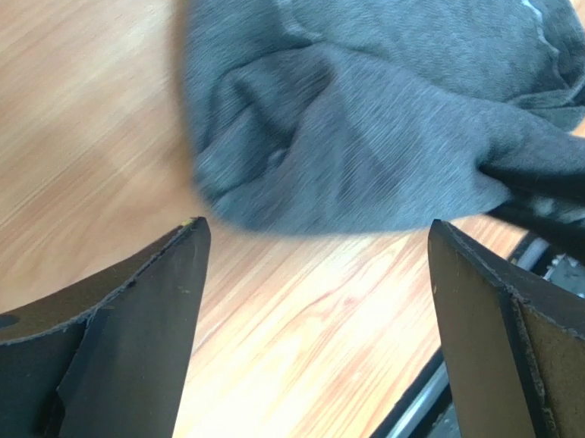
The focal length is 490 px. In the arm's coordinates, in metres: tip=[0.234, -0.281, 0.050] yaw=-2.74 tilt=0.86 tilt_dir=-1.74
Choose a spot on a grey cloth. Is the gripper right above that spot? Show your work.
Grey cloth: pixel (393, 69)
Where the gripper would land: (277, 211)
Error right in the image ≈ 0.052 m
Error up in the image ≈ 0.050 m
Image right, in the arm's axes = (cos(yaw), sin(yaw)) = (cos(-2.74), sin(-2.74)) = (-0.920, -0.391)
Image up, in the arm's axes = (-sin(yaw), cos(yaw)) = (0.391, -0.920)
Move = error right × image right + error up × image up = 0.052 × (-0.920, -0.391) + 0.050 × (0.391, -0.920) = (-0.028, -0.066) m
New position = tip + move = (0.234, -0.281) + (-0.028, -0.066) = (0.206, -0.347) m
Distance to move = √((-0.028)² + (-0.066)²) = 0.072 m
Lined up (within 0.02 m)? 0.072 ≥ 0.02, so no
